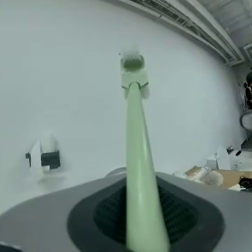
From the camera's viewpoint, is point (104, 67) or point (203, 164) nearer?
point (104, 67)

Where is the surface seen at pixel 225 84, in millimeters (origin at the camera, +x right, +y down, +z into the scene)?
(2188, -883, 2245)

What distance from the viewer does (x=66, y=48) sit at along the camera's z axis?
0.741 metres

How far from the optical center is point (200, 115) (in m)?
1.435

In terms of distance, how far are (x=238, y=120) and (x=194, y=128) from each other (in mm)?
2224

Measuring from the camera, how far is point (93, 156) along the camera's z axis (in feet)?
2.569

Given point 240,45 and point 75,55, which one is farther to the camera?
point 240,45

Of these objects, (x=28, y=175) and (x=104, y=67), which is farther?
(x=104, y=67)

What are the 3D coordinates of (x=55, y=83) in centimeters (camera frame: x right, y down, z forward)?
(-42.8, -24.4, 70.2)

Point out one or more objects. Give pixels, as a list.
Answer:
- handle (144, 191)

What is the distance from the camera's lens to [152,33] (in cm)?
118.4

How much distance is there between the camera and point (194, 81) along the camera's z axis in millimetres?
1476

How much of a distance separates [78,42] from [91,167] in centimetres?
84.9

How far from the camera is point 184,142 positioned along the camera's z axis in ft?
3.985

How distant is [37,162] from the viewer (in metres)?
0.542

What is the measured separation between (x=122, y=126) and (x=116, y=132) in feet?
0.203

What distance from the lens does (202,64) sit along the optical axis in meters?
1.734

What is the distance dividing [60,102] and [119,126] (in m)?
0.399
